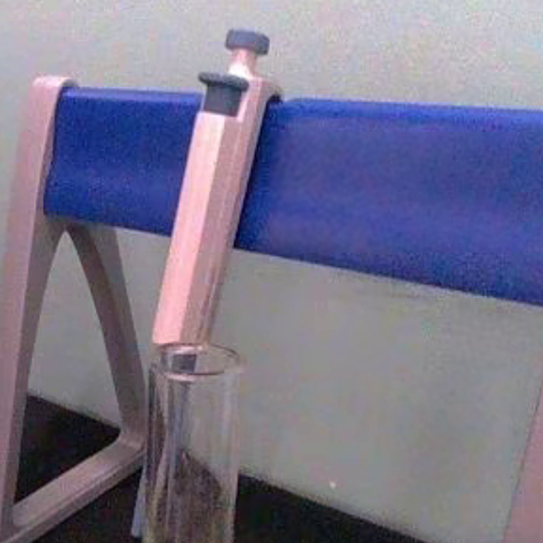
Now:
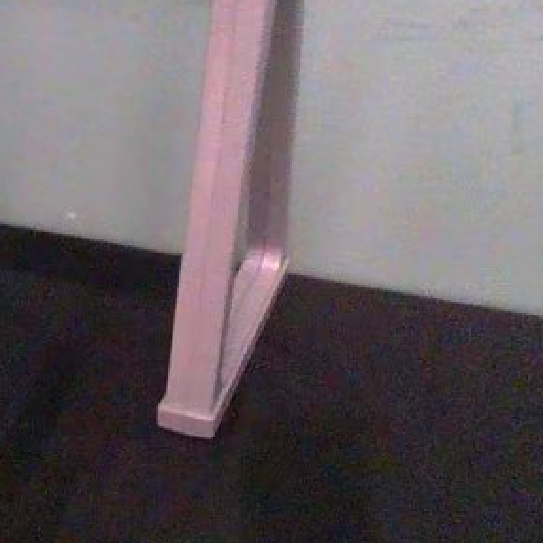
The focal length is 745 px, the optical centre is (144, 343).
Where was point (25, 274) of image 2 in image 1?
out of view
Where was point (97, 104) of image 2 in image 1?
[371, 391]
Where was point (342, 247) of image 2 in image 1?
out of view
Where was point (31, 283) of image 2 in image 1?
out of view
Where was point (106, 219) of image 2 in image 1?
[368, 496]
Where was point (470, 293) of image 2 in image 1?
out of view
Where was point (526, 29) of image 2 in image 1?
out of view
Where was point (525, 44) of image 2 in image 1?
out of view
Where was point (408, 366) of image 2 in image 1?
out of view
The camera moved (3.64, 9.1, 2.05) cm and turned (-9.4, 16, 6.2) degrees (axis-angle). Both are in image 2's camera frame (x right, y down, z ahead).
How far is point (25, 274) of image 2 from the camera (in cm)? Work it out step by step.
Match in image 1: out of view, so can't triangulate
Depth: about 45.4 cm
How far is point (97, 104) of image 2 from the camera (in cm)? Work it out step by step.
Match in image 1: (371, 391)
Lens distortion: small
Corrected for the turn = (371, 391) rotated by (9.4, -16, -6.2) degrees = (154, 256)
Disparity in y = 256 - 104 = 152 px
Pixels from centre = 256 - 343 = -87 px
Depth = (focal length * move down - pixels from centre * move ahead) / disparity = (745 * 9.1 - (-87) * 2.05) / 152 = (6779.5 - (-178.35)) / 152 = 6957.85 / 152 = 45.8 cm
